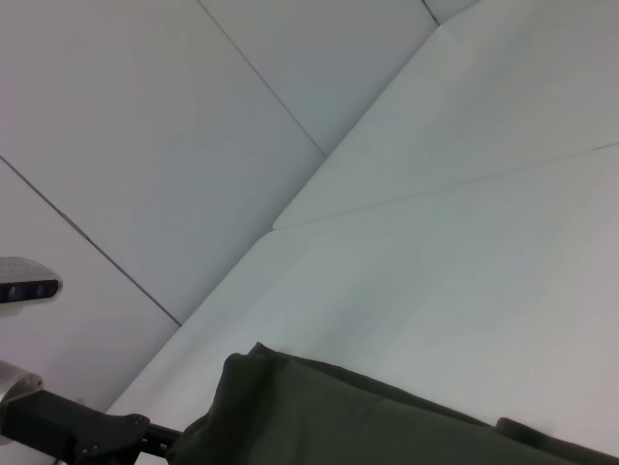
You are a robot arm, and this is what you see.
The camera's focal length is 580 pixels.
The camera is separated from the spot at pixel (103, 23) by 84.8 centimeters.
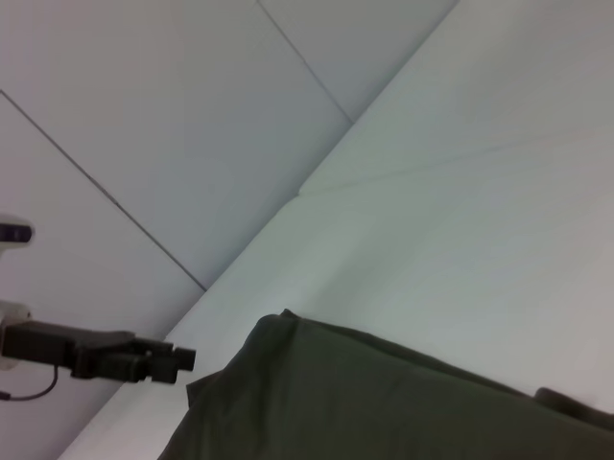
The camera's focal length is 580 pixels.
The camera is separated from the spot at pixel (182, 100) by 87.0 centimeters.
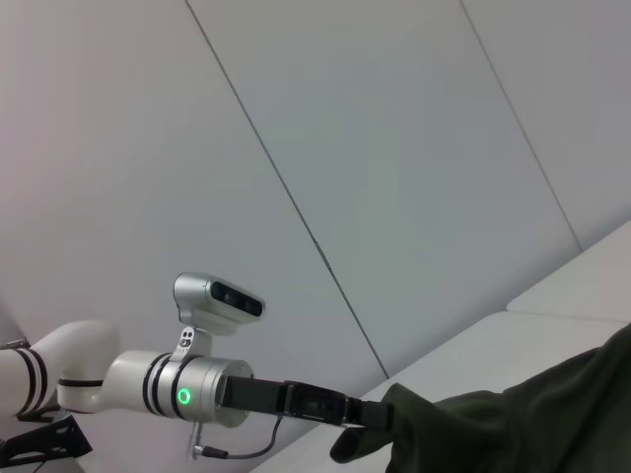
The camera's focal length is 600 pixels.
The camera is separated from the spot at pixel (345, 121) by 89.3 centimeters.
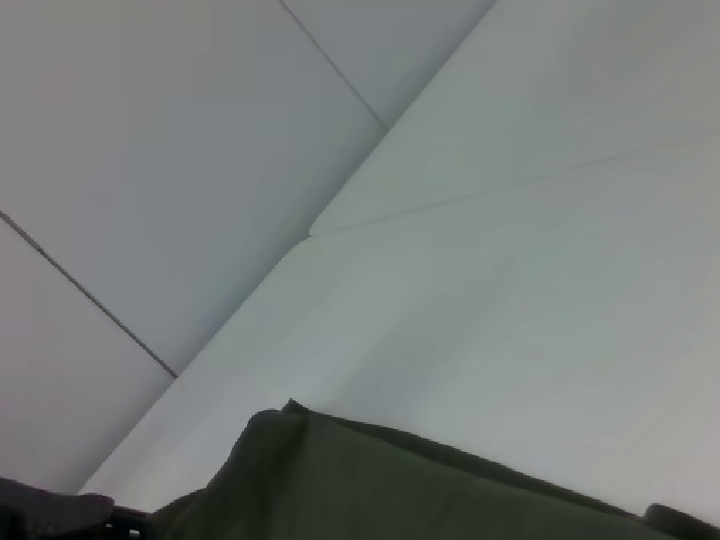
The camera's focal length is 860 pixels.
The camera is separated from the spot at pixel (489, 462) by 41.2 centimeters.
